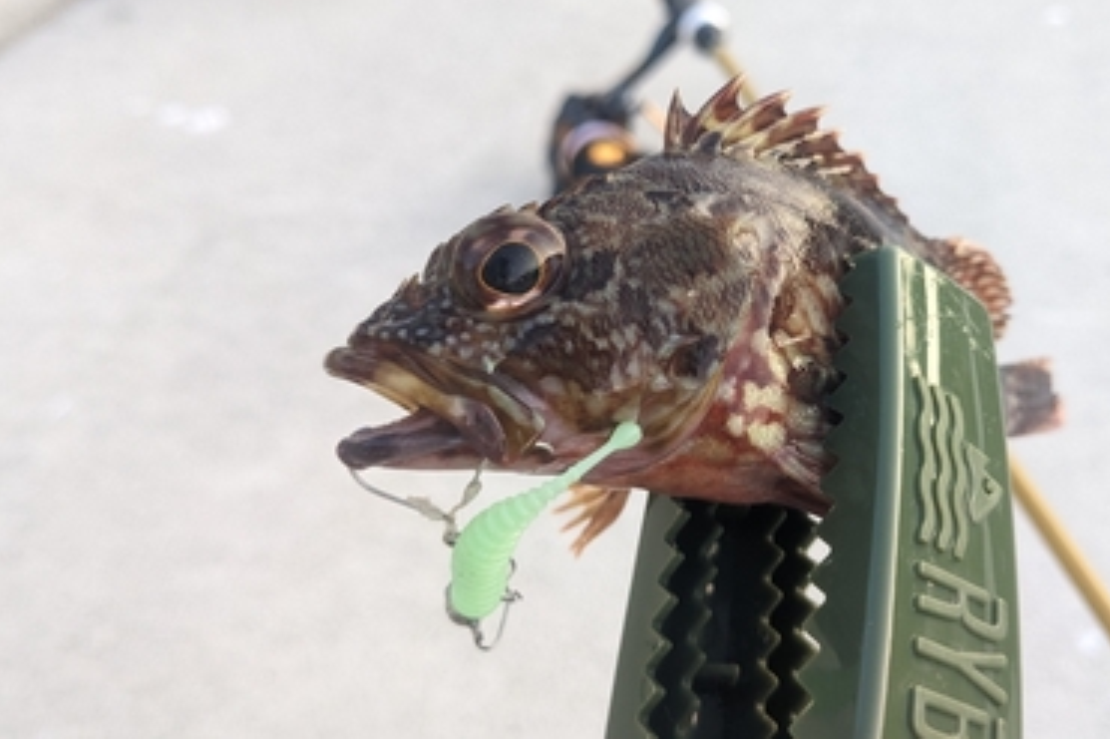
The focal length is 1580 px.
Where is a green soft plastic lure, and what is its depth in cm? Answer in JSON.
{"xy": [498, 534], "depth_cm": 23.2}
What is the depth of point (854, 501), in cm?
24.2
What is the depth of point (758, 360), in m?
0.24
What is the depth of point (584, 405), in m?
0.23
